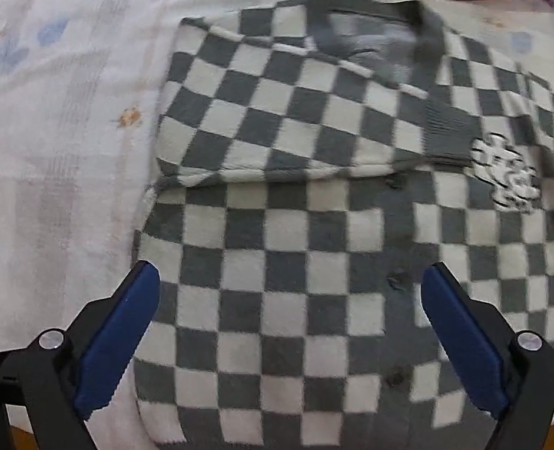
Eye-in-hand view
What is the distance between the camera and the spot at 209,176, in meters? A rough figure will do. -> Somewhere near 0.40 m.
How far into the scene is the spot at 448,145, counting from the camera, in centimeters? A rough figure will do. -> I'd estimate 42 cm.
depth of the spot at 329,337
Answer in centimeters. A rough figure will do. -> 37 cm from the camera.
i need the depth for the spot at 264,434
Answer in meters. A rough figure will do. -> 0.36 m, roughly.
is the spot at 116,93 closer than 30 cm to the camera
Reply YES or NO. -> NO
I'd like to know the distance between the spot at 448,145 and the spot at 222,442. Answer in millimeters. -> roughly 450 mm
